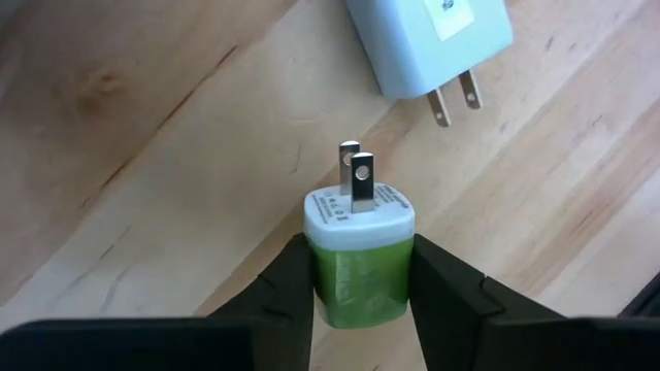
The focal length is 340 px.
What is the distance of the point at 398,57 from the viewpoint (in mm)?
83

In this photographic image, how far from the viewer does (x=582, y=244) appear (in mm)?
158

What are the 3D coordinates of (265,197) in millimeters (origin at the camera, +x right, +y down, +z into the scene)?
(-21, 3, 104)

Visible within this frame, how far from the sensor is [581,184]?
0.146 meters

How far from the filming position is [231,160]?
0.322 ft

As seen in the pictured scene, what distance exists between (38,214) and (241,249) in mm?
54

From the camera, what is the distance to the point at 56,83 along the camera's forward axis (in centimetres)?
8.1

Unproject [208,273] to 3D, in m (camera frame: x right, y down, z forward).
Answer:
(-0.040, 0.027, 0.106)

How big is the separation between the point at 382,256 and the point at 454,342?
0.025 m

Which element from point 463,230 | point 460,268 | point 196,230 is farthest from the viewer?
point 463,230

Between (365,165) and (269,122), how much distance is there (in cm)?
3.3

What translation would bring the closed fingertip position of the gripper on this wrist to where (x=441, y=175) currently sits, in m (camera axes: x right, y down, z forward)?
(0.030, -0.024, 0.012)

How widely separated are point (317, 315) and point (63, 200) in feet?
0.282

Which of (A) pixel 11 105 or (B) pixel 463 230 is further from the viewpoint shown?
(B) pixel 463 230

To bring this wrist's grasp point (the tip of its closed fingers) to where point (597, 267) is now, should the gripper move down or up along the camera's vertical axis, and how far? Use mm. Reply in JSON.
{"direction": "down", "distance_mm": 21}

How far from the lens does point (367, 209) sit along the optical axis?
8.8 cm

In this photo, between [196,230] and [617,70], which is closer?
[196,230]

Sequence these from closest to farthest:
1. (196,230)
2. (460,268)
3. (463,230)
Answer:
(460,268) → (196,230) → (463,230)

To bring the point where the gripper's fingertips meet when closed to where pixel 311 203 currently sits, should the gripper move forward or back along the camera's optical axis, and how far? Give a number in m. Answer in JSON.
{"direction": "back", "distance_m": 0.017}

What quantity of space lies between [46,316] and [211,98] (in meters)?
0.079

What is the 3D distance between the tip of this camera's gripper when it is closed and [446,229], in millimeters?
39

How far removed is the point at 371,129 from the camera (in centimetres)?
10.9

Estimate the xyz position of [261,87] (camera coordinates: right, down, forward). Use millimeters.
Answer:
(-20, -29, 95)

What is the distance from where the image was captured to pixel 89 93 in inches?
3.28

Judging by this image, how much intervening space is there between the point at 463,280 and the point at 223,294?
76 mm

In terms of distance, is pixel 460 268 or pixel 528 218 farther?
pixel 528 218

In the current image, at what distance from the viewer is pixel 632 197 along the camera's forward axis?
159mm
